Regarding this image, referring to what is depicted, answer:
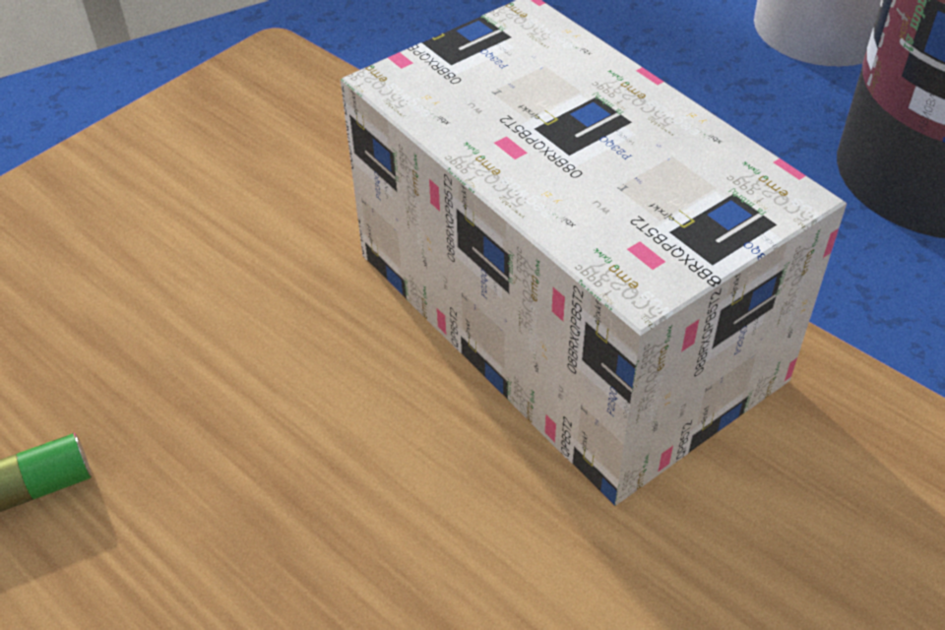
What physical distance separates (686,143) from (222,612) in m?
0.181

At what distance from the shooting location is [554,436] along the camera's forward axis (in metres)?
0.326

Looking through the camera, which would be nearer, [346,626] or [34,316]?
[346,626]

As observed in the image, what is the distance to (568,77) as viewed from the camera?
0.328m

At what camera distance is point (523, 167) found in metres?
0.300

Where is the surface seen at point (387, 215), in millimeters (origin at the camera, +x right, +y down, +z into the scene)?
(-27, -32, 350)

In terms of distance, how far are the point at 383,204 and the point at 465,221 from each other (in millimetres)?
50

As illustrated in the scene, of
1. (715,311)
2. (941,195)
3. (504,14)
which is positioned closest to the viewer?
(715,311)

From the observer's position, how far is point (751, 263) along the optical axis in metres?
0.275

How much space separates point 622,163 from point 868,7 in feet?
0.648

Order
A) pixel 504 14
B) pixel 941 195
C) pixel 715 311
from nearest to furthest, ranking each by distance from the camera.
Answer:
1. pixel 715 311
2. pixel 504 14
3. pixel 941 195

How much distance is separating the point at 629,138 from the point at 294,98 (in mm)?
186

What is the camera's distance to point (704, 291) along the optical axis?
26.8 cm

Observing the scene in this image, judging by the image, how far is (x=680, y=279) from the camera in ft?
0.889

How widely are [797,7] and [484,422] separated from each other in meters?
0.231

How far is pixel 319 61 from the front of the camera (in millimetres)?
465

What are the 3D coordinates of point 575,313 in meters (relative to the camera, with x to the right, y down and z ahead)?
(0.026, 0.000, 0.280)

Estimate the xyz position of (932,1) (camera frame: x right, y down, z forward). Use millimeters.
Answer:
(142, -97, 338)

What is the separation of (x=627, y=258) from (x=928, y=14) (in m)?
0.145

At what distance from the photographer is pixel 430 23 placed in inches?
19.05

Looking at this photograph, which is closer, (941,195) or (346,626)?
(346,626)

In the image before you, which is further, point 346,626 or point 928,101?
point 928,101

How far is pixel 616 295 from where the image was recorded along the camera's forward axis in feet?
0.878
